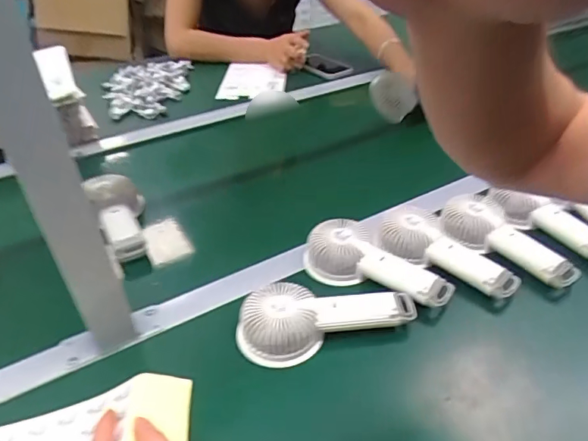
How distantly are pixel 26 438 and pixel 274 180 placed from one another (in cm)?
52.0

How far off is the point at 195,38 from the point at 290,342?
1006mm

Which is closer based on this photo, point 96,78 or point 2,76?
point 2,76

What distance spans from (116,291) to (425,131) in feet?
2.13

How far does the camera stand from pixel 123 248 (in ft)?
1.96

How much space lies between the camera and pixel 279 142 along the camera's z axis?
1108 millimetres

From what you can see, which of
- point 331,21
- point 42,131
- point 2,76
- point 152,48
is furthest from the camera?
point 152,48

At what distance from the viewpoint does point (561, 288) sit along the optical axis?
0.53m

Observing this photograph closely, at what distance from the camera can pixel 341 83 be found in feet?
3.47

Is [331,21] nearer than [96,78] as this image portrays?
No

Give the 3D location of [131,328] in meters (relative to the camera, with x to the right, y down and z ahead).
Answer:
(-0.168, 0.113, 0.503)

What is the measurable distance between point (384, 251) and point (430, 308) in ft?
0.28

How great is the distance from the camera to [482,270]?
52.9cm

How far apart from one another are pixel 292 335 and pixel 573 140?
0.30 m

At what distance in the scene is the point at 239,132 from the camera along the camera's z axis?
1.02m

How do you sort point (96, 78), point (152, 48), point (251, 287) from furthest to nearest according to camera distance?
point (152, 48) > point (96, 78) > point (251, 287)

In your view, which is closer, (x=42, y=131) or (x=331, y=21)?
(x=42, y=131)

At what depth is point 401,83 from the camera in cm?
86.2

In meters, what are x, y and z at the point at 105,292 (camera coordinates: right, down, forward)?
(-0.178, 0.068, 0.460)

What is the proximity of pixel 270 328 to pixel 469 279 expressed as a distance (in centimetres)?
23.7

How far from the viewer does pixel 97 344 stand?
49.6 centimetres

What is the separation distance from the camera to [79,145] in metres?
0.87

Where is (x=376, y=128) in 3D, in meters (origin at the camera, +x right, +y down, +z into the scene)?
(0.167, -0.185, 0.941)
